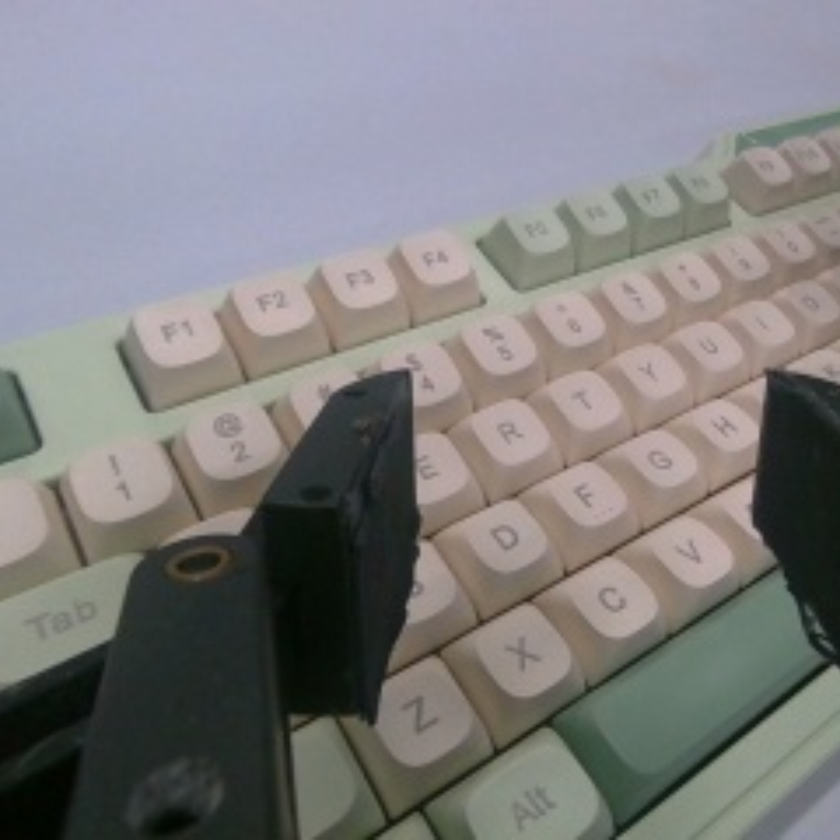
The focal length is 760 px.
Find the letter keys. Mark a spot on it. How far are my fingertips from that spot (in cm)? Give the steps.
Where the fingertips would meet: at (578, 433), depth: about 11.2 cm
Letter keys: at (582, 411), depth: about 15.5 cm
Forward = object depth - fingertip depth = 15.5 - 11.2 = 4.3 cm
Right of the fingertips: about 0.5 cm
Down from the fingertips: about -0.4 cm
Total distance = sqrt(forward^2 + right^2 + down^2) = sqrt(4.3^2 + 0.5^2 + (-0.4)^2) = 4.3 cm
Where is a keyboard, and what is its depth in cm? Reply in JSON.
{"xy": [348, 292], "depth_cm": 15.7}
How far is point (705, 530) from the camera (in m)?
0.142
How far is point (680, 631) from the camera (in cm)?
13.4
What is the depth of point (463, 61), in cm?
32.4
